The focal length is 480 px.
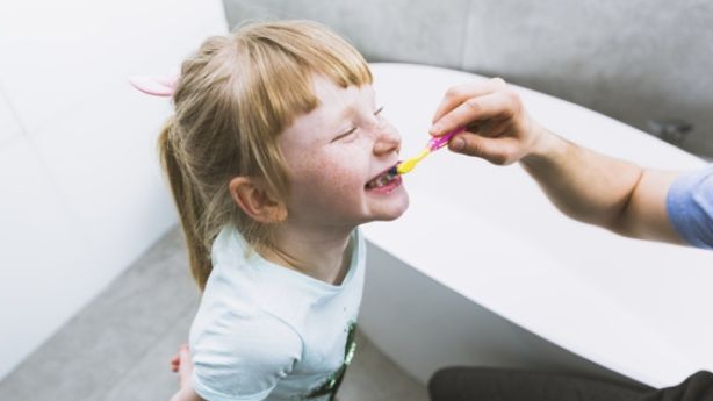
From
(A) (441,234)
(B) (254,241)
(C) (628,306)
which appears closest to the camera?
(B) (254,241)

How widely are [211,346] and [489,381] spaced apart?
504mm

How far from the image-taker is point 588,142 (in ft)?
4.04

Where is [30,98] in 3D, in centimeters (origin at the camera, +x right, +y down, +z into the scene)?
(-73, -23, 107)

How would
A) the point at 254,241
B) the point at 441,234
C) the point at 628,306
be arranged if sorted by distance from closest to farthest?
the point at 254,241 → the point at 628,306 → the point at 441,234

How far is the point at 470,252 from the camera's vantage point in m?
1.42

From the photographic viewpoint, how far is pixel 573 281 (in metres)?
1.34

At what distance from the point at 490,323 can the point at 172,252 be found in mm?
1084

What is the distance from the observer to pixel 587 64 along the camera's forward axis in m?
1.29

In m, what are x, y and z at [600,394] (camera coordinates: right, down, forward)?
(0.38, 0.30, 0.74)

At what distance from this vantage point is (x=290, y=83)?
50cm

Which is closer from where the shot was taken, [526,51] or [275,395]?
[275,395]

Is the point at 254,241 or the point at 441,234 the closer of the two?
the point at 254,241

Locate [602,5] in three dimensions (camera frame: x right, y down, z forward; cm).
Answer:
(60, -48, 119)

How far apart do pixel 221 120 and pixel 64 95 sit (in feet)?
2.71

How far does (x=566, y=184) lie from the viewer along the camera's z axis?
0.73 metres

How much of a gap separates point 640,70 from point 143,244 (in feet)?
4.99

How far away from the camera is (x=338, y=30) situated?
1.54 m

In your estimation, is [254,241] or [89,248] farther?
[89,248]

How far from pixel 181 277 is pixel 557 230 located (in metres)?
1.14

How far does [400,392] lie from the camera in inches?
47.9

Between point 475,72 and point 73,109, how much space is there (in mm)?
1097

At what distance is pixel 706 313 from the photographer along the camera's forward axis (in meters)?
1.09
